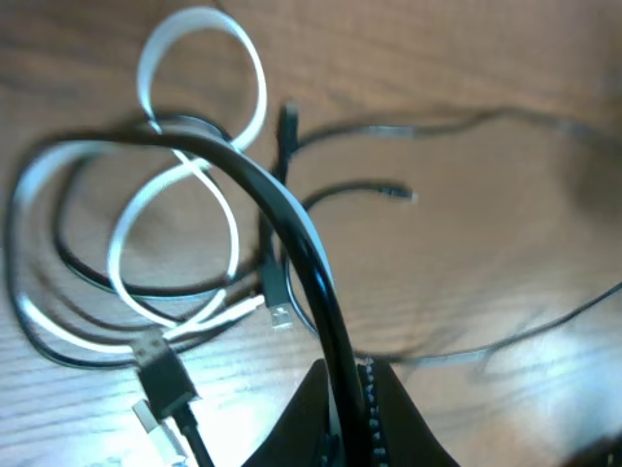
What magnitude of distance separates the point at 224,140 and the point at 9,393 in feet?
0.55

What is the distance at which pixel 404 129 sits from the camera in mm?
309

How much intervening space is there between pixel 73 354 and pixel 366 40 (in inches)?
10.27

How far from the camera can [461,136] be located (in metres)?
0.34

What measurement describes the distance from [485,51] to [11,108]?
0.33 metres

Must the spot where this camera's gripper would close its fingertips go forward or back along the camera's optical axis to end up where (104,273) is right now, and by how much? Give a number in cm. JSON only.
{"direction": "forward", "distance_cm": 13.8}

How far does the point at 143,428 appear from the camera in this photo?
0.25 metres

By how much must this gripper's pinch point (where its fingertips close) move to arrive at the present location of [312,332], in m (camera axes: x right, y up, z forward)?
(-0.007, -0.034, 0.195)

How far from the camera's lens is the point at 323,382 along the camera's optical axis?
8.0 centimetres

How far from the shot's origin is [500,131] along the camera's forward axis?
1.161ft

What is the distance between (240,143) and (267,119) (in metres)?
0.02

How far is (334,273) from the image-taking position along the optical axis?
29.4 cm

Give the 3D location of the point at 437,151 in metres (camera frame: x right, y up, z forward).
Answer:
(0.100, 0.065, 0.325)

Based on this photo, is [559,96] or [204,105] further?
[559,96]

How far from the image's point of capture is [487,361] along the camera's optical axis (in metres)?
0.37

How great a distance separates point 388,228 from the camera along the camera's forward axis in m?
0.31

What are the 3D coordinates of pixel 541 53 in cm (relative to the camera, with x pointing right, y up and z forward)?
(21.3, 16.6, 36.9)

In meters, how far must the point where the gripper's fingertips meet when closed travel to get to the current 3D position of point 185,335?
0.18

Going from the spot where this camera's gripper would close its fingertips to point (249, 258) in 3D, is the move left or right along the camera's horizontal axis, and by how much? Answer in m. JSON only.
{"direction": "left", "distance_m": 0.046}

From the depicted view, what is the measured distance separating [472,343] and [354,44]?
0.861 ft

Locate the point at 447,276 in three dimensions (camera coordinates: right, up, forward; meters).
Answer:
(0.114, -0.036, 0.340)

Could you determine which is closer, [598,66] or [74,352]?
[74,352]

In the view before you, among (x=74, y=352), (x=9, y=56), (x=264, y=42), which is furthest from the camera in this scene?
(x=264, y=42)

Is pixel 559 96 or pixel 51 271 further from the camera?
pixel 559 96

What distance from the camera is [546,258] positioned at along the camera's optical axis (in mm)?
396

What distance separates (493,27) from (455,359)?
28.4cm

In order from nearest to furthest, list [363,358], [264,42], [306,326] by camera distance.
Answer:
[264,42] < [306,326] < [363,358]
